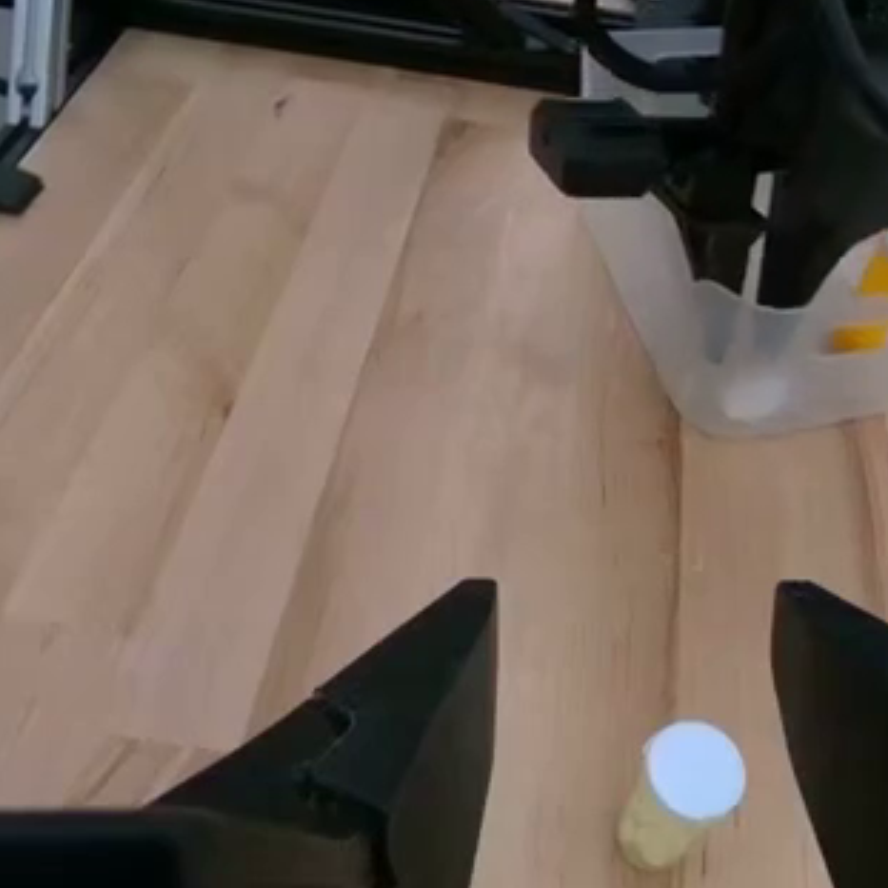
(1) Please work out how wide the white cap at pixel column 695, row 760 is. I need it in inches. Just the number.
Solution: 1.0
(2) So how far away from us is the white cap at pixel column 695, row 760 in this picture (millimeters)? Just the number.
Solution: 242
